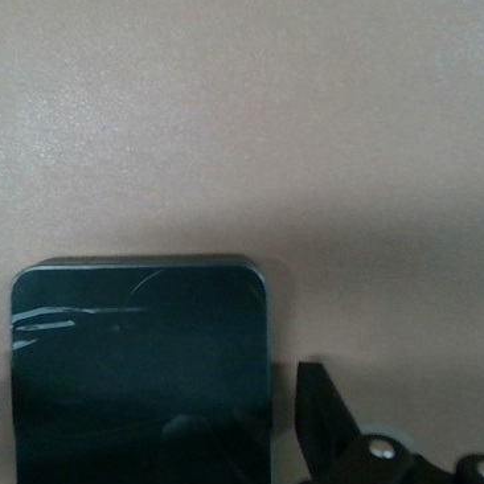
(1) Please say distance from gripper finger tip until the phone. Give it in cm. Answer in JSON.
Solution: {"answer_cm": 1.9}
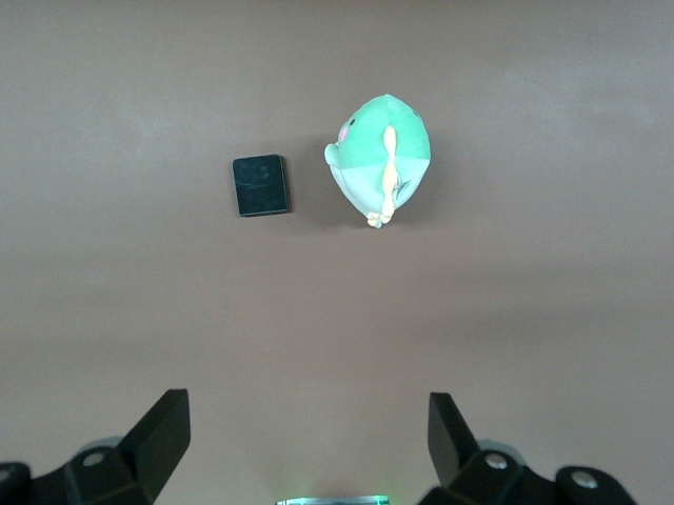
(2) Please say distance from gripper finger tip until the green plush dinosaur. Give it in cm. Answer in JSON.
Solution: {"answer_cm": 31.0}
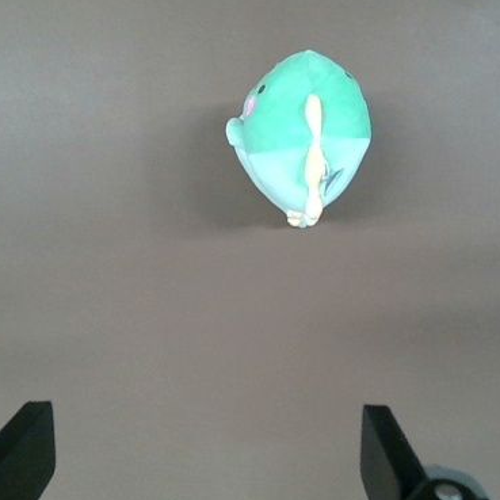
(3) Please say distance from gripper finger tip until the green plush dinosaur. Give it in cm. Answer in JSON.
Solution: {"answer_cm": 26.7}
